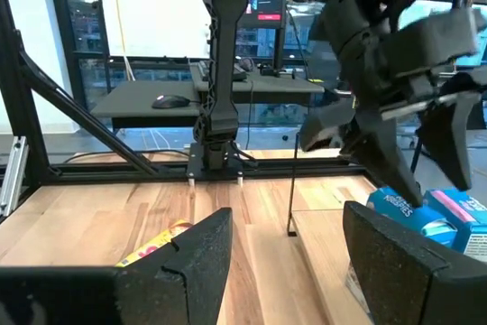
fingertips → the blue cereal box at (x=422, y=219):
7.5 in
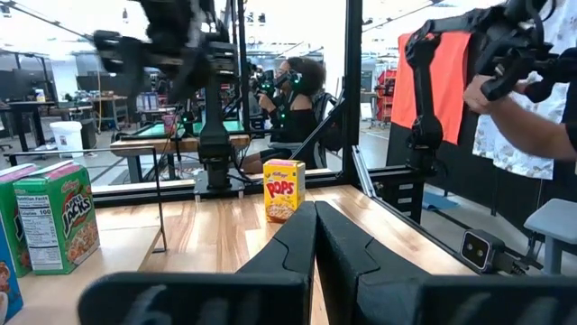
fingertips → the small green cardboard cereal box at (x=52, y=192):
14.5 in
